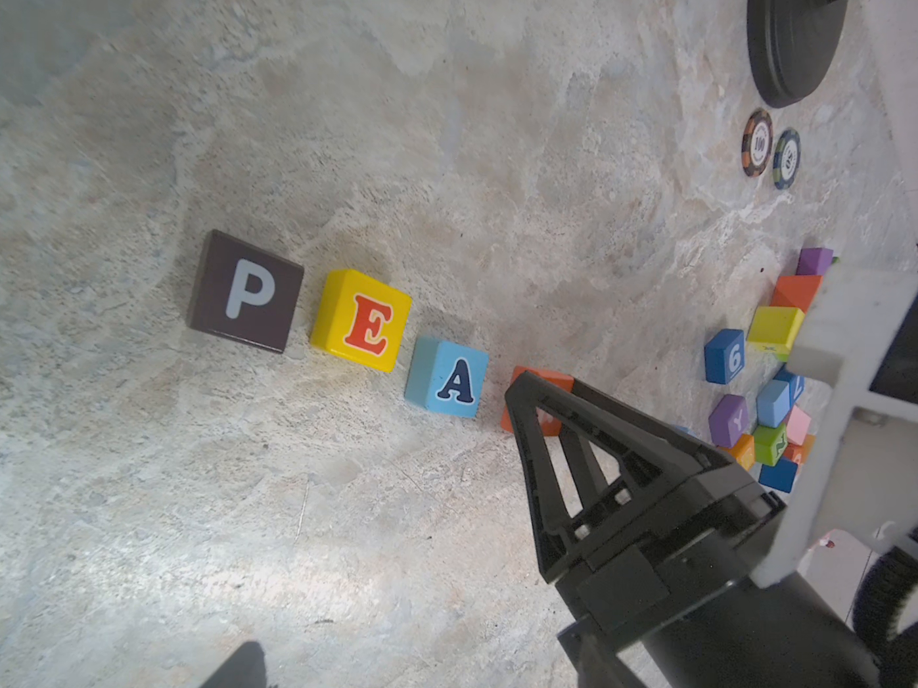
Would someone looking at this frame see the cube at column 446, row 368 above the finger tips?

Yes

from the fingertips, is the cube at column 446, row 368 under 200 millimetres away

Yes

